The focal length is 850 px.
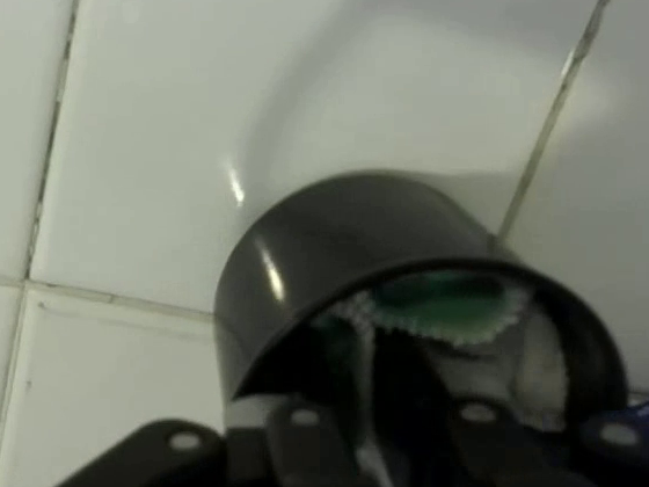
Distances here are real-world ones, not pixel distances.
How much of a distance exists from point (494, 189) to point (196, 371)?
9.0 cm

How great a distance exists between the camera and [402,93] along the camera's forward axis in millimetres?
206

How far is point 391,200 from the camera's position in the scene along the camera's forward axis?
0.194 metres

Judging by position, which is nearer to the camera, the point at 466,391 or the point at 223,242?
the point at 466,391

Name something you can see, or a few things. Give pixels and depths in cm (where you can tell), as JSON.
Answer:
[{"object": "green towel", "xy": [456, 306]}, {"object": "glossy tiles", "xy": [190, 87], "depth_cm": 19.5}]

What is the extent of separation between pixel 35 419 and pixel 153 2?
11.6cm

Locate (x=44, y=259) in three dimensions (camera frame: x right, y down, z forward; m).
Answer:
(-0.070, 0.004, 0.205)

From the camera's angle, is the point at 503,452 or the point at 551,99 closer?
the point at 503,452

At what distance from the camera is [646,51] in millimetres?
214

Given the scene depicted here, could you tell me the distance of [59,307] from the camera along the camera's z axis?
0.693 ft

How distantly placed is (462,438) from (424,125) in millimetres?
103

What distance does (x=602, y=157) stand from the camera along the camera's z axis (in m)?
0.224

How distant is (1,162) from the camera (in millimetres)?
192

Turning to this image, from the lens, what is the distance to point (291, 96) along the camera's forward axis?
201 mm

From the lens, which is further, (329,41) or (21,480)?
(21,480)

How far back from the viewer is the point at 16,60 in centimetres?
18.4

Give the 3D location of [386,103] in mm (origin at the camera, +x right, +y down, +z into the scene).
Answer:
(14, -33, 206)

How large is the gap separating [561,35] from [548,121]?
0.020m
